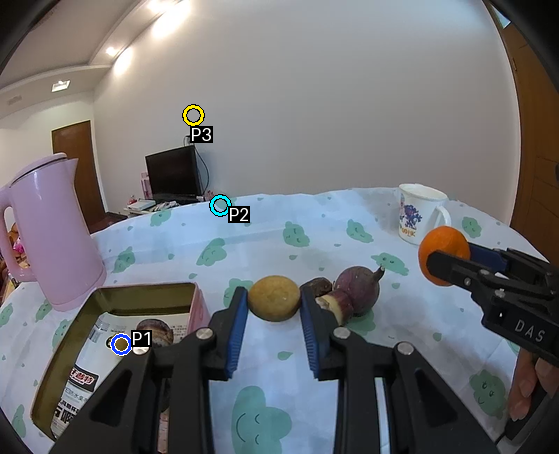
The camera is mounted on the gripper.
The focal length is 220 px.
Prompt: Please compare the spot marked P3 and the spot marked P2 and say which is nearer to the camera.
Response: The spot marked P2 is in front.

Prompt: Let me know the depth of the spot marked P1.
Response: 5.9 inches from the camera.

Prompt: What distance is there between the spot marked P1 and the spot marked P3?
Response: About 74.9 inches, straight-line.

